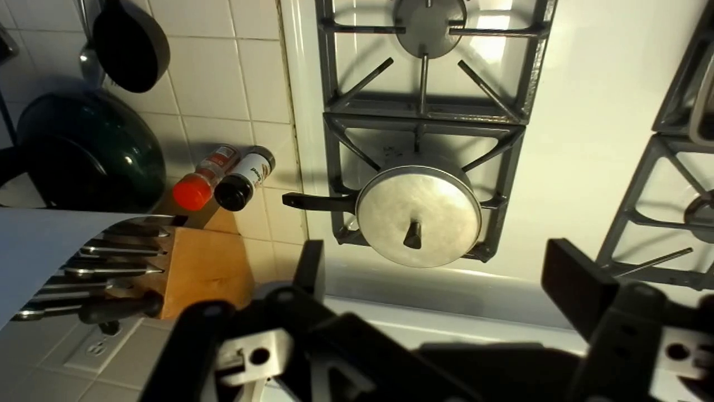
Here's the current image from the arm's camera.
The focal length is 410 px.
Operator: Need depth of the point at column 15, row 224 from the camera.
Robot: 37.6 cm.
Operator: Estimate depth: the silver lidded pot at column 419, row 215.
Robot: 51.0 cm.
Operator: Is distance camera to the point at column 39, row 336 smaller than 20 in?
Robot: No.
